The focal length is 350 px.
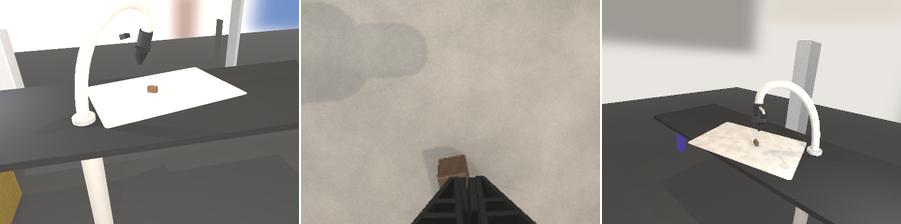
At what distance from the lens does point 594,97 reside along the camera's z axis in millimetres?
246

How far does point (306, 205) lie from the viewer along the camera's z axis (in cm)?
27.7

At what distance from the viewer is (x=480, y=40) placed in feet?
0.77

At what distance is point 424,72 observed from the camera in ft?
0.79

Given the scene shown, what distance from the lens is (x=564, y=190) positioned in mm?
271
